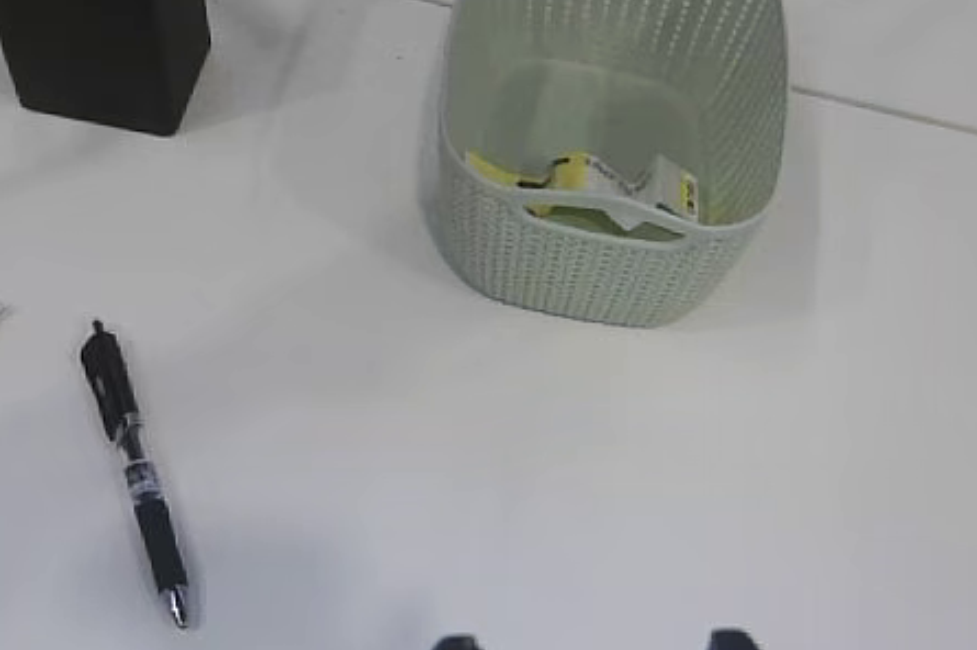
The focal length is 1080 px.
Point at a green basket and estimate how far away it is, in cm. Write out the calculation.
Location: (604, 262)
Opposite edges: (433, 140), (782, 140)
Span in pixels = 782 - 433 = 349 px
Physical span ≈ 16.1 cm
Depth = focal length * physical span / span in pixels = 1080 * 16.1 / 349 = 49.8 cm
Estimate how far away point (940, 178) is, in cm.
61.9
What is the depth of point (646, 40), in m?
0.599
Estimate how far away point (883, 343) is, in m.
0.550
